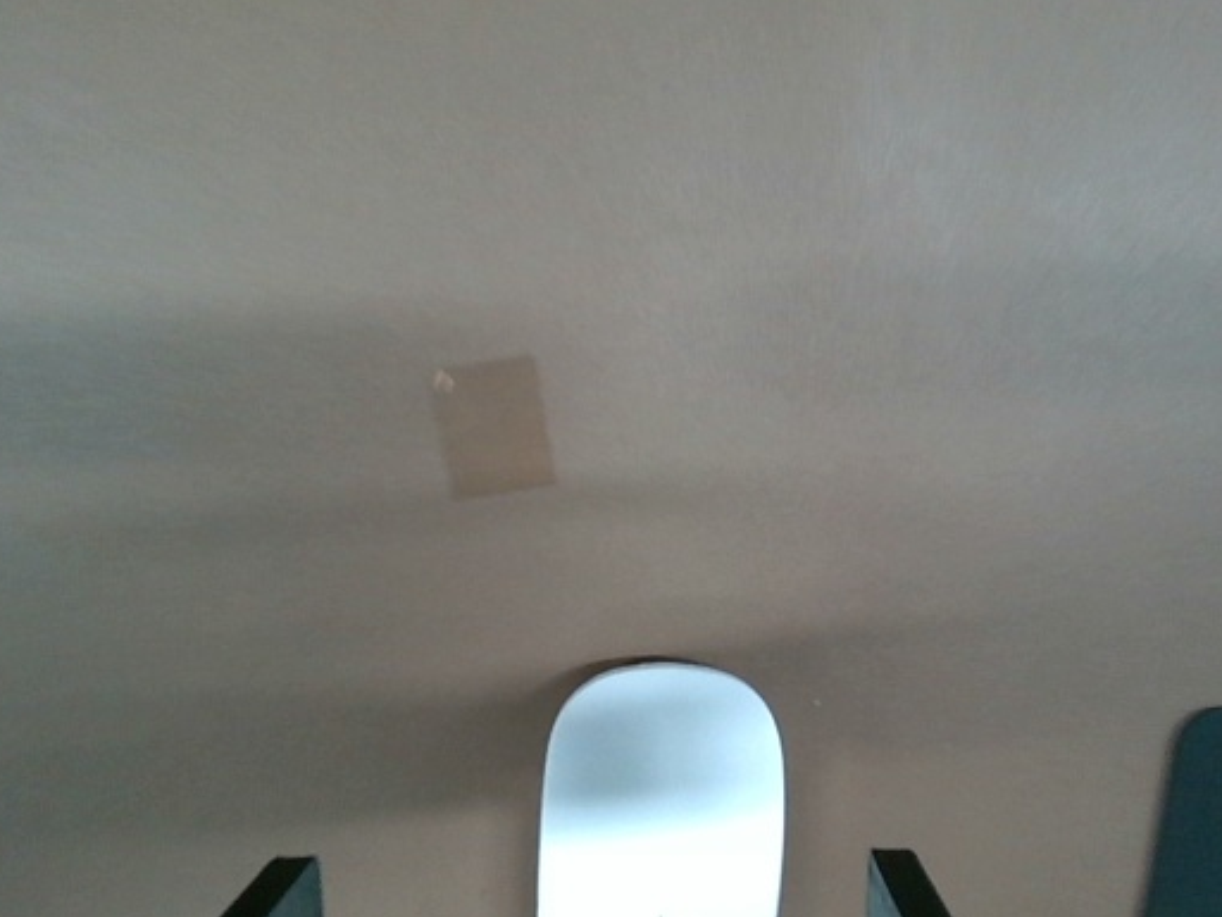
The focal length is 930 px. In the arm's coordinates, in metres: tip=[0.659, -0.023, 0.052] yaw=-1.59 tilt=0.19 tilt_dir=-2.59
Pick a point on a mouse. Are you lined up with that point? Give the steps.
Mouse: pixel (663, 870)
Where the gripper would land: (588, 727)
Offset right in the image ≈ 0.017 m
Offset up in the image ≈ -0.036 m
Image right, in the arm's axes = (cos(yaw), sin(yaw)) = (cos(-1.59), sin(-1.59)) = (-0.019, -1.000)
Image up, in the arm's axes = (-sin(yaw), cos(yaw)) = (1.000, -0.019)
Move = offset right × image right + offset up × image up = 0.017 × (-0.019, -1.000) + (-0.036) × (1.000, -0.019) = (-0.036, -0.016) m
Target = tip + move = (0.659, -0.023) + (-0.036, -0.016) = (0.623, -0.039) m
Distance to move = √((-0.036)² + (-0.016)²) = 0.039 m
Lined up (within 0.02 m)? 0.039 ≥ 0.02, so no
